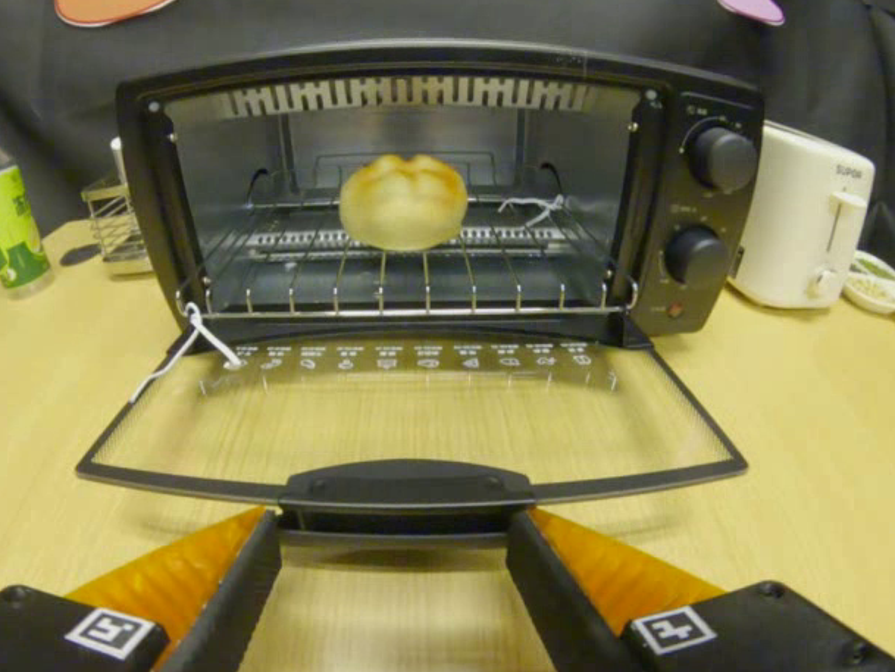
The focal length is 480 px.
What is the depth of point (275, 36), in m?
0.471
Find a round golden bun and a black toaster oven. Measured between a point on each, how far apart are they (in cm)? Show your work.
Round golden bun: at (401, 200), depth ≈ 23.3 cm
Black toaster oven: at (694, 205), depth ≈ 20.6 cm
Gap in the image plane ≈ 15.2 cm
Depth gap = 23.3 - 20.6 = 2.7 cm
Total distance = sqrt(gap in the image plane^2 + depth gap^2) = sqrt(15.2^2 + 2.7^2) = 15.4 cm
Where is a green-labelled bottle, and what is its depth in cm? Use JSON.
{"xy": [2, 211], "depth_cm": 32.1}
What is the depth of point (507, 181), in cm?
40.1
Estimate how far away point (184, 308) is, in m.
0.246
